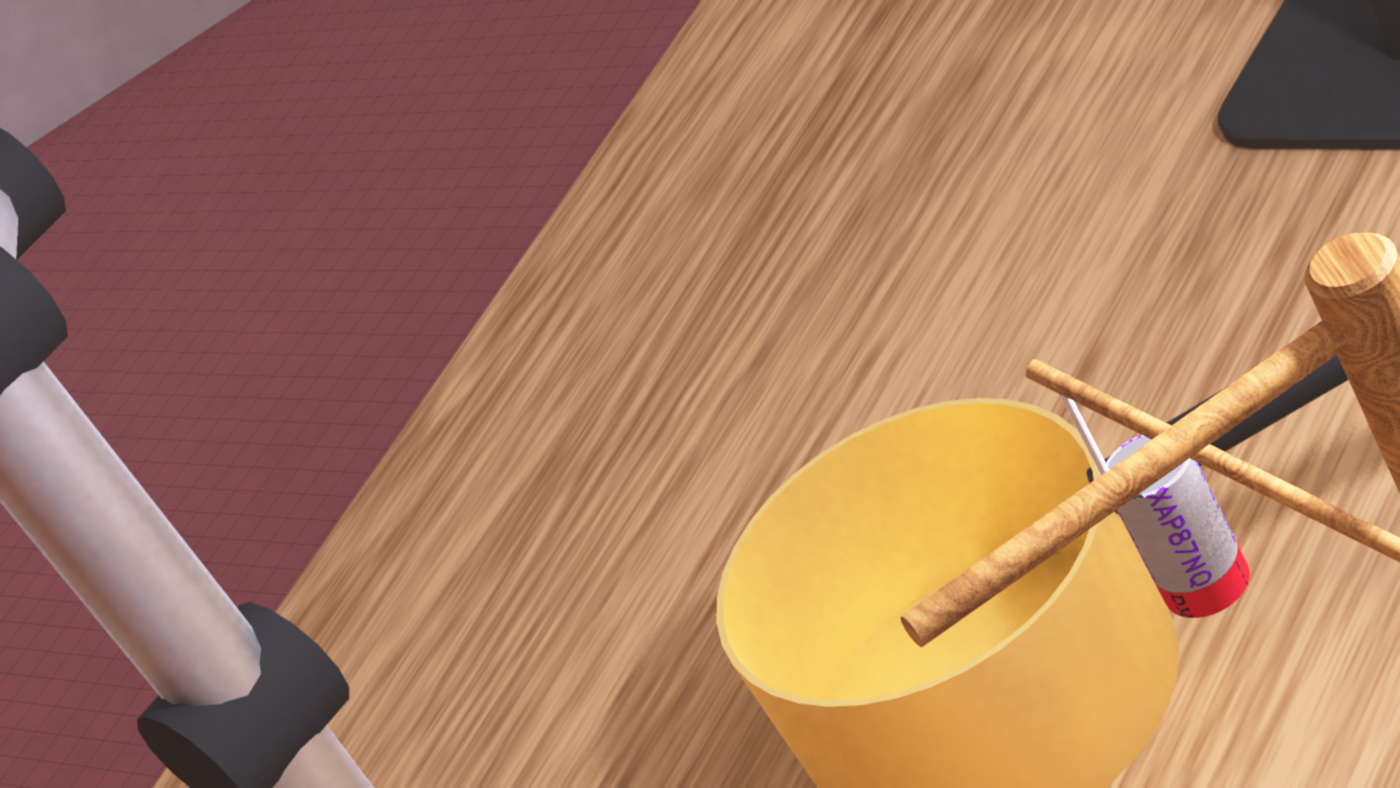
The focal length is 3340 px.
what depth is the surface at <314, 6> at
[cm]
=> 420 cm
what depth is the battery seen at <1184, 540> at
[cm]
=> 93 cm
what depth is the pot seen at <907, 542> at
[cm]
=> 146 cm
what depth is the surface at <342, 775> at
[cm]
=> 132 cm
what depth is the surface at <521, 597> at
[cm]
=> 161 cm
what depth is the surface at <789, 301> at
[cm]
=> 169 cm
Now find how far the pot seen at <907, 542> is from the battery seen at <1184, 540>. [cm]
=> 53 cm
